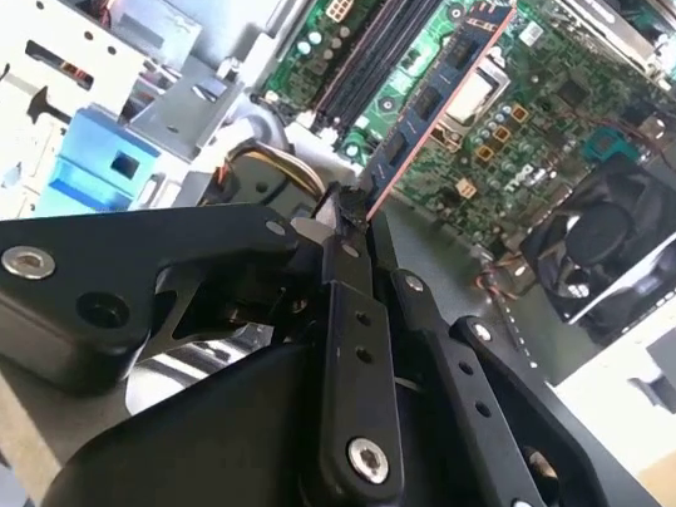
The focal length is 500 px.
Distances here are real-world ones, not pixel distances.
Question: Point (541, 153) is how far from point (469, 175)?
Answer: 2.2 inches.

Question: is point (98, 141) behind point (586, 330) depth-wise
Answer: No.

Question: point (206, 405) vs point (144, 117), which is further away
Answer: Point (144, 117).

Question: which one closer to camera, point (541, 153) or point (667, 256)?
Answer: Point (667, 256).

Question: Please determine how far apart point (144, 117) and point (667, 256) are.
Answer: 11.2 inches.

Question: What's the 3D distance point (98, 141) to point (206, 405)?
Answer: 7.4 inches.

Question: i need the depth for point (469, 175)
Answer: 15.4 inches.

